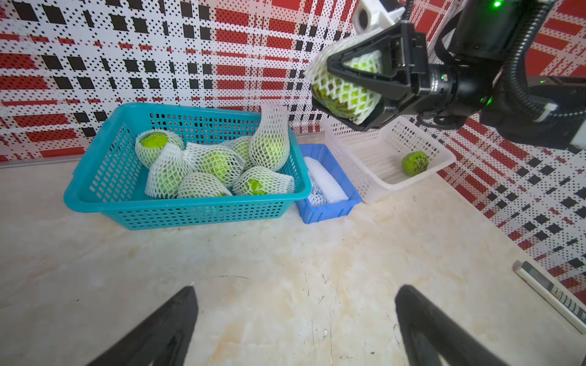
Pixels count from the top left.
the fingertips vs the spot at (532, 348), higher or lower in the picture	Higher
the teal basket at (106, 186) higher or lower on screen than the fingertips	Higher
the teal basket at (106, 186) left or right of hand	Left
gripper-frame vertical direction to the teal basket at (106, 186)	Down
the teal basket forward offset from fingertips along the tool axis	22.9cm
